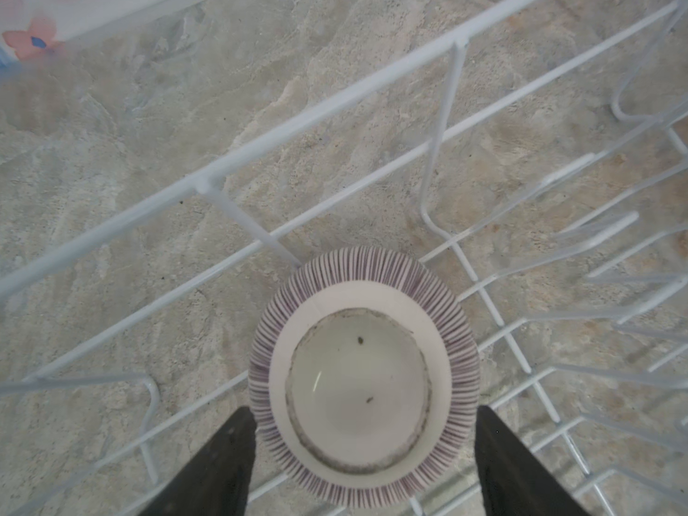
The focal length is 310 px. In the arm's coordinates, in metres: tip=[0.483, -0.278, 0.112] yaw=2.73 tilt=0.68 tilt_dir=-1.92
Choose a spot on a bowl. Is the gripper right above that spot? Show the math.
Bowl: at (366, 359)
Going straight down, the gripper lands at: (362, 413)
Gap right in the image ≈ 0.002 m
Gap up in the image ≈ 0.016 m
Image right, in the arm's axes = (cos(yaw), sin(yaw)) = (cos(2.73), sin(2.73)) = (-0.916, 0.400)
Image up, in the arm's axes = (-sin(yaw), cos(yaw)) = (-0.400, -0.916)
Move = gap right × image right + gap up × image up = 0.002 × (-0.916, 0.400) + 0.016 × (-0.400, -0.916) = (-0.008, -0.014) m
Target = tip + move = (0.483, -0.278) + (-0.008, -0.014) = (0.475, -0.292) m
Distance to move = √((-0.008)² + (-0.014)²) = 0.016 m
Lined up (within 0.02 m)? 0.016 < 0.02, so yes
